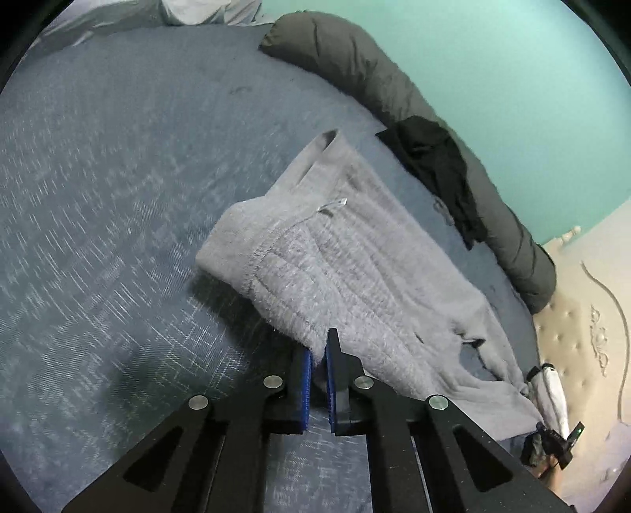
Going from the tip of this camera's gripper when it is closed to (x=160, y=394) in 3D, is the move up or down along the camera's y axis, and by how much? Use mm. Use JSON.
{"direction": "down", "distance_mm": 48}

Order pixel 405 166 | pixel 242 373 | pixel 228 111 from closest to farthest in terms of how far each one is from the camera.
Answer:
1. pixel 242 373
2. pixel 228 111
3. pixel 405 166

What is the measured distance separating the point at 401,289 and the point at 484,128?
39.18 inches

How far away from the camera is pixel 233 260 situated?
0.127 m

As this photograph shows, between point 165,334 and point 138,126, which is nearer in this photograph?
point 165,334

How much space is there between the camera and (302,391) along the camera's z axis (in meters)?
0.078

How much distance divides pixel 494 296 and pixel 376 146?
2.106ft

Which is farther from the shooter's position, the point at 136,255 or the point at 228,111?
the point at 228,111

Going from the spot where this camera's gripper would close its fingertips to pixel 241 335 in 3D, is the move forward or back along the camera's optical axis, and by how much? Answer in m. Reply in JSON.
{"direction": "forward", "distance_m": 0.050}

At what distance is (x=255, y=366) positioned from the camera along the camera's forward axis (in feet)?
0.578

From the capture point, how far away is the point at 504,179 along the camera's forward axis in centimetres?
87.3

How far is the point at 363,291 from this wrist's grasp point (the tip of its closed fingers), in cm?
11.4

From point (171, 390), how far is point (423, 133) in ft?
2.656

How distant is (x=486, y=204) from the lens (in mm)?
788

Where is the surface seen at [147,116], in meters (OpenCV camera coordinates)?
(-0.197, -0.180, 0.193)

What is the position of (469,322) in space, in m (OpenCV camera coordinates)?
(0.275, 0.094, 0.371)

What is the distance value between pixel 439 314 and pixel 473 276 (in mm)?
417

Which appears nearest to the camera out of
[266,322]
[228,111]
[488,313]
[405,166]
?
[266,322]

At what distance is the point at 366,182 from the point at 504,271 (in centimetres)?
106.2

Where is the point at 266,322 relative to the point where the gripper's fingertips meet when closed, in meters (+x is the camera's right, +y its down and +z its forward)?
(-0.041, 0.009, 0.068)

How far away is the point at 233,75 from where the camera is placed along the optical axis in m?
0.348

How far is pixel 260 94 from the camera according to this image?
14.40 inches

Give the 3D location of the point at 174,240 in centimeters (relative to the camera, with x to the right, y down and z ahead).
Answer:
(-11.4, -2.4, 17.3)

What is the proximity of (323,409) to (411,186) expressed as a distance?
559 millimetres

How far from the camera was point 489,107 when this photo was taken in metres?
0.656

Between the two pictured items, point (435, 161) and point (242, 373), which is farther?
point (435, 161)

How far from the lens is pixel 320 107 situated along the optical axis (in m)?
0.483
